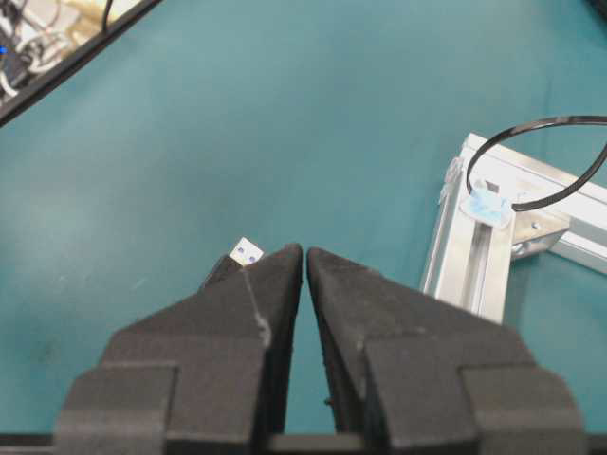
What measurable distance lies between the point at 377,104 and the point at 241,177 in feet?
0.351

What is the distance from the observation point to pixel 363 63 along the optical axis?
1.254ft

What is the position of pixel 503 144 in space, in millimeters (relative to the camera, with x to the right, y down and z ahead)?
(120, -54, 365)

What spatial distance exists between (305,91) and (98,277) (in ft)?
0.548

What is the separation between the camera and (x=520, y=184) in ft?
0.995

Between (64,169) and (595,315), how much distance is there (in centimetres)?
26.0

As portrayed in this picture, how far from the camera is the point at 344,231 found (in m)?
0.294

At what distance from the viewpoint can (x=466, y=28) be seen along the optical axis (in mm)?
438

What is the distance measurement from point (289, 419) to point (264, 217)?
9.6cm

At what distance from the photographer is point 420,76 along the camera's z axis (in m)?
0.388

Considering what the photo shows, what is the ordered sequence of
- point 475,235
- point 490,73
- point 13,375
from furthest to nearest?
point 490,73
point 475,235
point 13,375

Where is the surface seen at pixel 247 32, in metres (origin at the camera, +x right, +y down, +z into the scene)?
(-0.032, -0.123, 0.373)

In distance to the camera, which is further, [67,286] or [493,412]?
[67,286]

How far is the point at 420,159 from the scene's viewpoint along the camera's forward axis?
33.9 cm

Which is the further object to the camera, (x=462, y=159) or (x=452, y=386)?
(x=462, y=159)

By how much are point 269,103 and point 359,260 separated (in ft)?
0.721

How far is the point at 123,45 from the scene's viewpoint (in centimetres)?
33.6

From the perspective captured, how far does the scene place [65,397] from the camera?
0.078 metres

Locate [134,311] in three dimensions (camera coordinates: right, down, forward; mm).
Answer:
(-65, 30, 241)

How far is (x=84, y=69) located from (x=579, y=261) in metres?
0.273

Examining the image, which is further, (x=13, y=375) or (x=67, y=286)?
(x=67, y=286)

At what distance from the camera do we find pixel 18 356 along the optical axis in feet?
0.716

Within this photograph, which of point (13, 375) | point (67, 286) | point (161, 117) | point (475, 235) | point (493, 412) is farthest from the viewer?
point (161, 117)
